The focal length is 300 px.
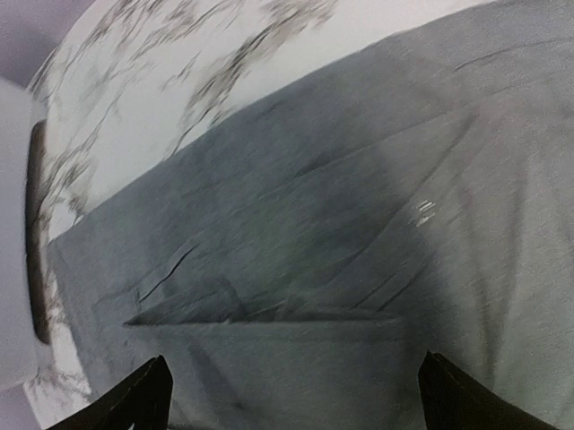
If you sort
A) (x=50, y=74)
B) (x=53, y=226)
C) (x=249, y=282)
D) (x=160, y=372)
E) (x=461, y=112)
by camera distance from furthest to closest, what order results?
(x=50, y=74), (x=53, y=226), (x=249, y=282), (x=461, y=112), (x=160, y=372)

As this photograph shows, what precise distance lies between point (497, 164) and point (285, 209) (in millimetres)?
96

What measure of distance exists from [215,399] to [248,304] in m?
0.06

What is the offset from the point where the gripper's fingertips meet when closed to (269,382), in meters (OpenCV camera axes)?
(-0.013, 0.028, 0.044)

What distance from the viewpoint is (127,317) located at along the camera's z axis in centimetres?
17.2

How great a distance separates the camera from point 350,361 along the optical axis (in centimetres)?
12.5

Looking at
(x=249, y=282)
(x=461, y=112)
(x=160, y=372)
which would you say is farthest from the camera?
(x=249, y=282)

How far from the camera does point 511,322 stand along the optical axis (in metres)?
0.10

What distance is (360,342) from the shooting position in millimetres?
124

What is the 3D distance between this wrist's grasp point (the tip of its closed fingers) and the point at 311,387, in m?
0.05

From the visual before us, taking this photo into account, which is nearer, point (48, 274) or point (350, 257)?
point (350, 257)

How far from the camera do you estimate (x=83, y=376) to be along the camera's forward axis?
20.3 cm

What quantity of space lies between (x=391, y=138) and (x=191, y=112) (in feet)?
0.39

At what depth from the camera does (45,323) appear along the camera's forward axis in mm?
227

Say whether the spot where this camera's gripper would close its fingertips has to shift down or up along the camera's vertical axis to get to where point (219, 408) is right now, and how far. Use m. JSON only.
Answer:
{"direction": "down", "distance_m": 0.052}

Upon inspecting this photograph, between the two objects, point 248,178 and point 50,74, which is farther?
point 50,74

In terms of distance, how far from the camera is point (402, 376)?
0.379ft

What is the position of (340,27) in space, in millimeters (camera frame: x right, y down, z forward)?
(26, -105, 140)

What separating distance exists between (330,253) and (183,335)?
94 millimetres

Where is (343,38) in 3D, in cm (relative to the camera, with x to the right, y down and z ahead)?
(2.7, -9.7, 13.9)

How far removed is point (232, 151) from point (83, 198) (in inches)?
5.82

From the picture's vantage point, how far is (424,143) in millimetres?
116

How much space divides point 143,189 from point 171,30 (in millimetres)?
121

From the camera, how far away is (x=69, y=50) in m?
0.24

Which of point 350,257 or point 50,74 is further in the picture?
point 50,74

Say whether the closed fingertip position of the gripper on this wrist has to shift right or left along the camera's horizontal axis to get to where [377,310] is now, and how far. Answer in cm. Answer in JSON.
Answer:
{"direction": "right", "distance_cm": 3.5}

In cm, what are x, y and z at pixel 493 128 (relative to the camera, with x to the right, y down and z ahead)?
(8.6, -3.9, 10.5)
